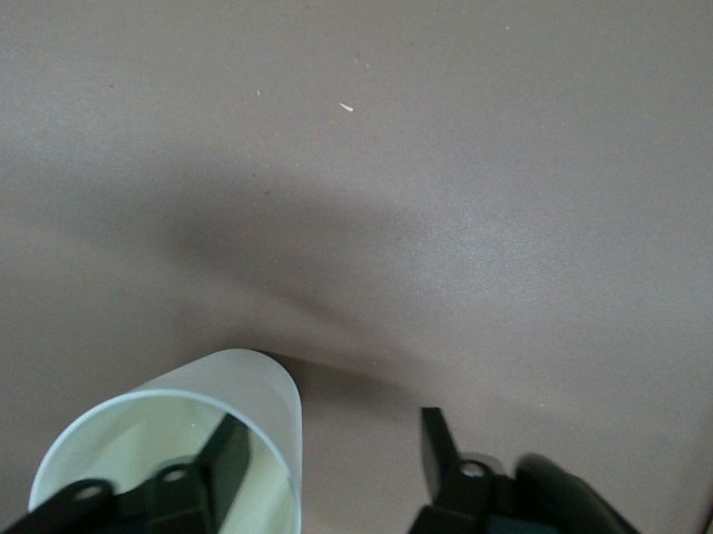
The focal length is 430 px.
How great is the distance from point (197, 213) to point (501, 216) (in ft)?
0.445

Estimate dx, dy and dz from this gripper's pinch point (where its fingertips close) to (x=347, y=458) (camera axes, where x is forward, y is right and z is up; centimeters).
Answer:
(3.7, 0.5, -2.9)

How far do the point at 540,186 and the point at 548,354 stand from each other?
0.077 metres

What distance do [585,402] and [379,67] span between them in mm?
179

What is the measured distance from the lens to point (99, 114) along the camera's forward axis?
18.8 centimetres

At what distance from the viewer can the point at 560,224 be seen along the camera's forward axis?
19.2 centimetres

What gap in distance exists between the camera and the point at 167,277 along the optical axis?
0.194m

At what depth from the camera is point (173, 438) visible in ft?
0.607

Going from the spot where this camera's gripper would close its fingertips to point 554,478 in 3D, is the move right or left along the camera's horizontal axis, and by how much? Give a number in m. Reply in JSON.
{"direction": "right", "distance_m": 0.058}

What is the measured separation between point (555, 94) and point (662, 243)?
8.3 centimetres

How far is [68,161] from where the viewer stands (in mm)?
190

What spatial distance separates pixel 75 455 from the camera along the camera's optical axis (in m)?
0.129

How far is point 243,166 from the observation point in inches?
7.49

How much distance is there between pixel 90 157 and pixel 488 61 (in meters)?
0.180

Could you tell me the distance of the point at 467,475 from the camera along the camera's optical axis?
0.109 metres

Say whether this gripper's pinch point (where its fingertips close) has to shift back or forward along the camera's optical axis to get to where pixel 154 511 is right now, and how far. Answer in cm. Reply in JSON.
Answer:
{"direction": "back", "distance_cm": 6.7}

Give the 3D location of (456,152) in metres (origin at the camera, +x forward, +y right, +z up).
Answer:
(0.190, 0.043, 0.051)

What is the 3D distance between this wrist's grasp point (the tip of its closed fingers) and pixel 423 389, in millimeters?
53

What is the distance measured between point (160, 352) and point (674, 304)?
0.236 m

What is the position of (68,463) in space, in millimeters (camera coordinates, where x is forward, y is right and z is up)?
(127, -87, -58)

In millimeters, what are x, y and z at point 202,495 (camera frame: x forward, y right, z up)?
(111, -41, -59)

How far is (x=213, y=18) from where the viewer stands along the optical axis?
0.608ft
